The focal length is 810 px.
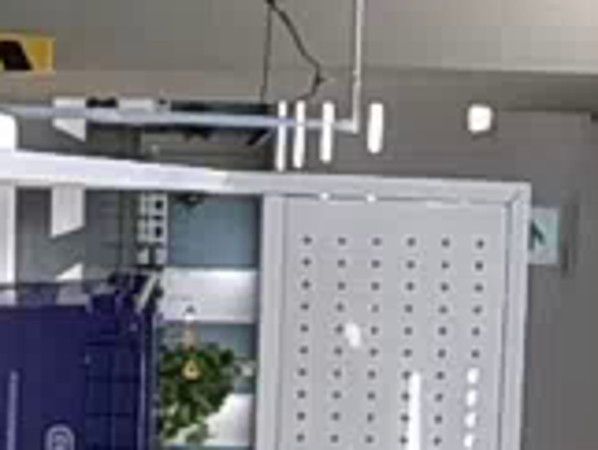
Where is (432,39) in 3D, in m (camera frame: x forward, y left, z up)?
(2.314, -0.353, 0.512)

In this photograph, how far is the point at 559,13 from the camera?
2341mm

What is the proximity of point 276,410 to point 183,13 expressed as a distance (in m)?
1.829

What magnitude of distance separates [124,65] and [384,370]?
180.9 centimetres

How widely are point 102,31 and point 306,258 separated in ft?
5.957

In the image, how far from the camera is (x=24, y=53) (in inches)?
86.62

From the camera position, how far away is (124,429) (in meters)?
1.406

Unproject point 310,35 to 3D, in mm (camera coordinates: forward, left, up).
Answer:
(2298, -20, 531)

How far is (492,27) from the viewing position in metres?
2.325

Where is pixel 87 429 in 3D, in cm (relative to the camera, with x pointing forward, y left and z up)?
(140.4, 38.3, -36.8)

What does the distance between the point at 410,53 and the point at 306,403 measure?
183.9 centimetres

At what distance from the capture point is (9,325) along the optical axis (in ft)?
4.553

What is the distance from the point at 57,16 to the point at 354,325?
1874mm

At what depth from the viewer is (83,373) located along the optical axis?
4.584 ft

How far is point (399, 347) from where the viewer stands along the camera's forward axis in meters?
0.611

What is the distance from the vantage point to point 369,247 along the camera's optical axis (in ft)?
1.959

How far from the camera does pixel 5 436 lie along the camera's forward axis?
4.591 feet
